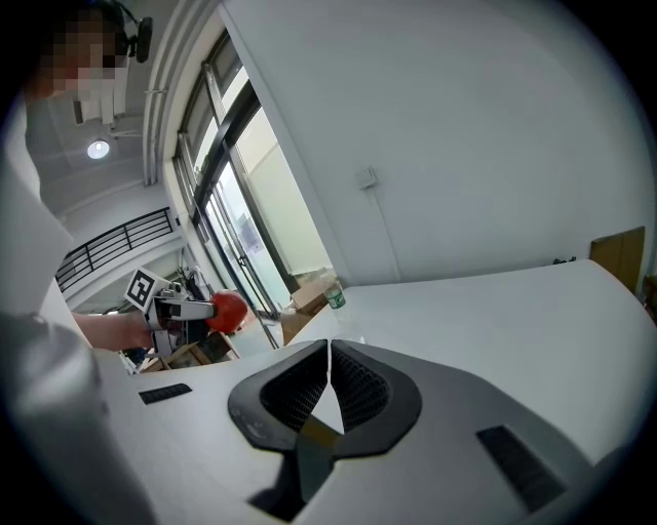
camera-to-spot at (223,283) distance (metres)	2.89
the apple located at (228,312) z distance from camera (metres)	0.23
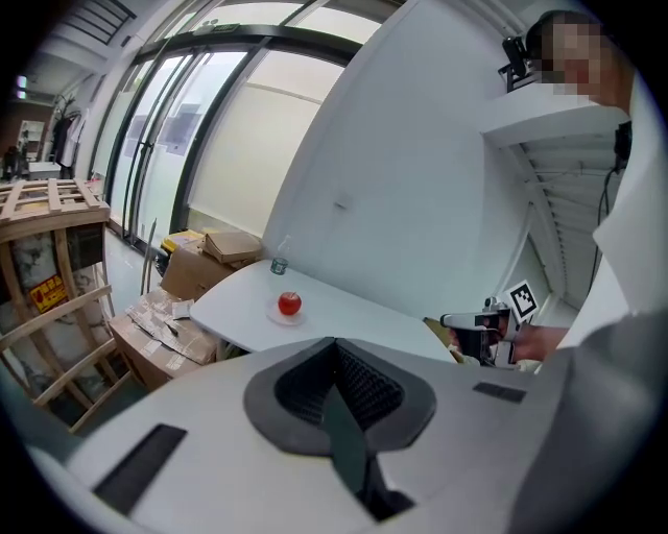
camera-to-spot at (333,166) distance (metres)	0.81
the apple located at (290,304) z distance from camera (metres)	0.49
